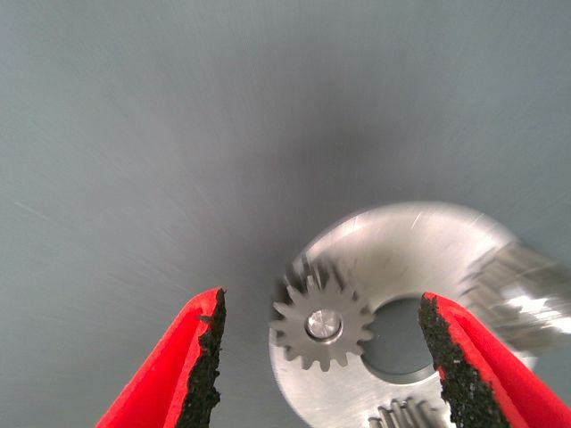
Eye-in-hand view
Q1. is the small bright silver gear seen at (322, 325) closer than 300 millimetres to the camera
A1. Yep.

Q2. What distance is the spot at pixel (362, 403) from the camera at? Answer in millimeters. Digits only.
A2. 189

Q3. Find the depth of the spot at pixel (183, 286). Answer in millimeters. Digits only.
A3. 175

